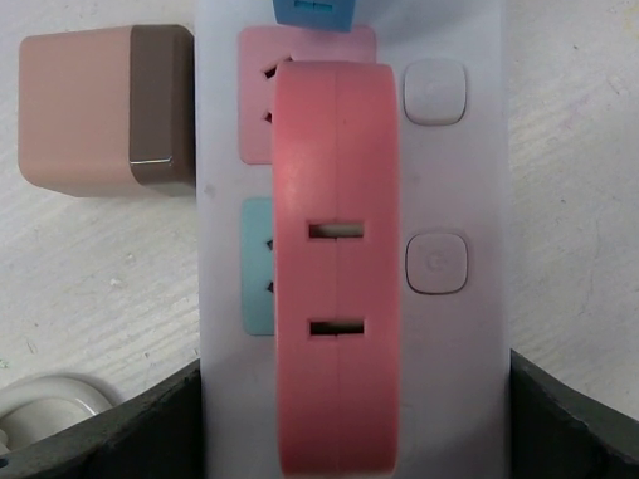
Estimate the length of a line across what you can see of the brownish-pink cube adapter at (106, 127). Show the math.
True span ≈ 4.1 cm
Opposite edges: (106, 29), (106, 195)
Span in pixels = 195 − 29 = 166 px
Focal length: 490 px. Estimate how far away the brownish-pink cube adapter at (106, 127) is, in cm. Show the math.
Distance = focal length × true span / span in pixels = 490 × 4.1 / 166 = 12.1 cm
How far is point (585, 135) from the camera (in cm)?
13.9
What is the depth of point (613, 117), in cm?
13.9
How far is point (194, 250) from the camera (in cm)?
14.2
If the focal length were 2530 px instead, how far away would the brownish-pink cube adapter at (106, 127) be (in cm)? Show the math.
Distance = focal length × true span / span in pixels = 2530 × 4.1 / 166 = 62.5 cm
